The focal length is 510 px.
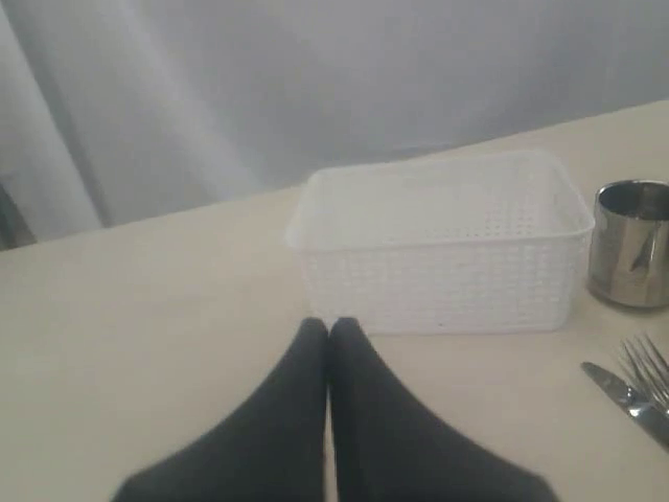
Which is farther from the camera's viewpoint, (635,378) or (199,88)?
(199,88)

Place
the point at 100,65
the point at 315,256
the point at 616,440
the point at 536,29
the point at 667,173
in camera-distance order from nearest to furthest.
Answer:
the point at 616,440 → the point at 315,256 → the point at 667,173 → the point at 100,65 → the point at 536,29

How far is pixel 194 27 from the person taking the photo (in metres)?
0.71

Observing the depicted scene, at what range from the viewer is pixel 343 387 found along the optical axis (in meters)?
0.09

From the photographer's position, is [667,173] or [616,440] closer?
[616,440]

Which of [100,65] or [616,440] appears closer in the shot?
[616,440]

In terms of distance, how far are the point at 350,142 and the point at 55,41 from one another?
436 millimetres

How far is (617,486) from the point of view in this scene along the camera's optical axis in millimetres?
278

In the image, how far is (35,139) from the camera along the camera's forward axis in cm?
73.1

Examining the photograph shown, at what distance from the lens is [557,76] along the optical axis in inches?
34.29

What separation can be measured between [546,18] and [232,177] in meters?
0.56

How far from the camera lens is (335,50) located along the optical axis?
0.76 meters

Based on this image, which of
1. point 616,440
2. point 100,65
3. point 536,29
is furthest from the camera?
point 536,29

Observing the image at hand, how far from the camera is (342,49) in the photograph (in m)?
0.77

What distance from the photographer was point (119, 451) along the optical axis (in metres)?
0.35

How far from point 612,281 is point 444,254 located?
132 millimetres

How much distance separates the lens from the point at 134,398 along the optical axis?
39.1 centimetres

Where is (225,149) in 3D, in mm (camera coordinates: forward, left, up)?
(794, 166, 121)

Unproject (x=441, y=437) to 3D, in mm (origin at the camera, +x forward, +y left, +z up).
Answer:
(68, -14, -27)

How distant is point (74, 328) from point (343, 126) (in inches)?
19.59

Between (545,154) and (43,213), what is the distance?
0.71m

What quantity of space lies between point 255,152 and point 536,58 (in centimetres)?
48.2

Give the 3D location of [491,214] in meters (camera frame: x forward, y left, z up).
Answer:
(0.480, -0.148, 0.012)
